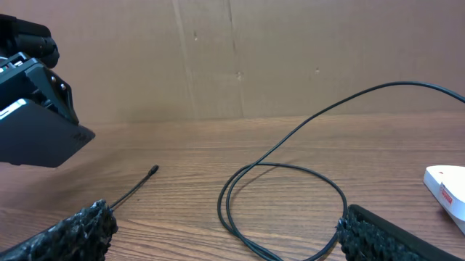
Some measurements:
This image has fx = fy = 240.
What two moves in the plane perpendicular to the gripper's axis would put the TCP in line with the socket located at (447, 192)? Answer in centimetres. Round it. Right: 25 centimetres, down: 11 centimetres
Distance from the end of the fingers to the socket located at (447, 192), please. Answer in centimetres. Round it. Roughly 31 centimetres
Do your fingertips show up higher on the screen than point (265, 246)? Yes
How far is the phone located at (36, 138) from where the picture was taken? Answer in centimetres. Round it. Roughly 27 centimetres
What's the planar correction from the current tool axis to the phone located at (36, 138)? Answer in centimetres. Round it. Left: 22 centimetres, down: 5 centimetres
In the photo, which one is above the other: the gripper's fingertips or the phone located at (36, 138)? The phone located at (36, 138)
